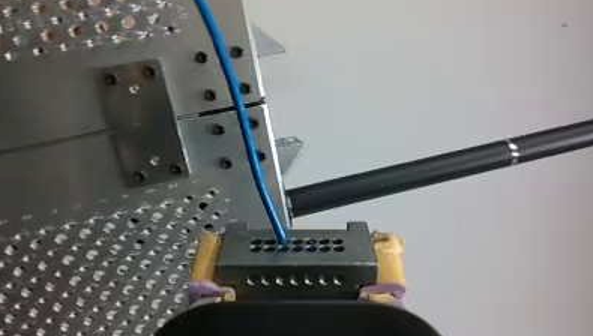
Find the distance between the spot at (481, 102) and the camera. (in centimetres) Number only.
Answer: 47.3
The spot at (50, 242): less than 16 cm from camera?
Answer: No
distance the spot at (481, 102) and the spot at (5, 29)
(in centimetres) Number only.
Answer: 43.1
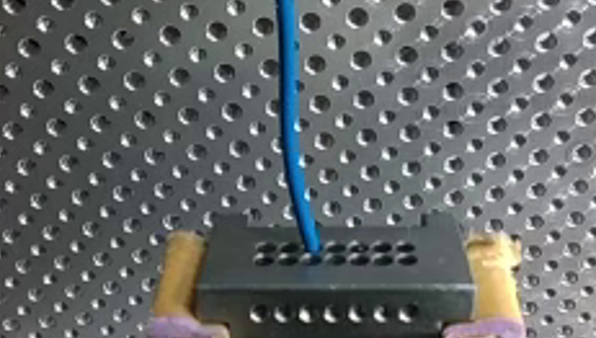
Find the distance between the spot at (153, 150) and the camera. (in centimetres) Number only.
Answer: 37.1
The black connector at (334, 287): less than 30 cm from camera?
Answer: Yes
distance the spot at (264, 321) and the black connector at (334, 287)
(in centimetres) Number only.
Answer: 1.2
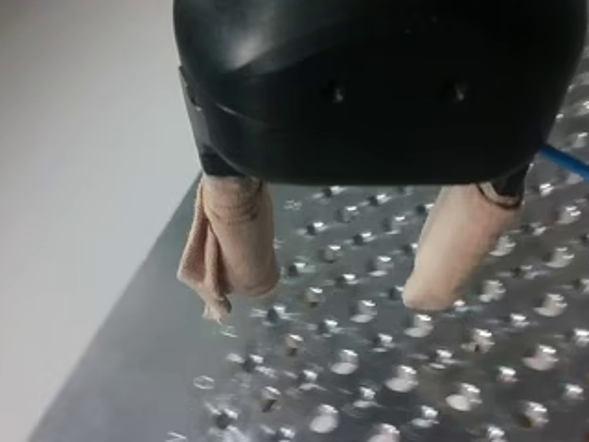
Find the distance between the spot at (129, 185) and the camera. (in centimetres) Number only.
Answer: 25.7
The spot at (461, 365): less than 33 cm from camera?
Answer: Yes
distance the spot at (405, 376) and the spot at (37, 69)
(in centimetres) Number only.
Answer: 27.0
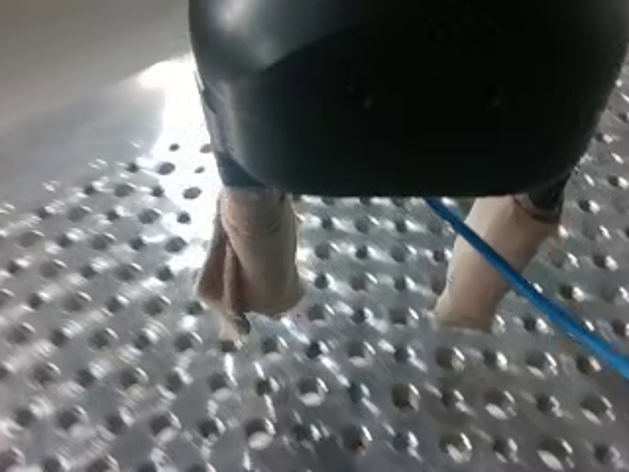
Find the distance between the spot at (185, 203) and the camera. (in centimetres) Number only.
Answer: 24.4
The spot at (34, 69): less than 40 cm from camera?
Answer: Yes
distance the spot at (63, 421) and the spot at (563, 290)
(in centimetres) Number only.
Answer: 16.6
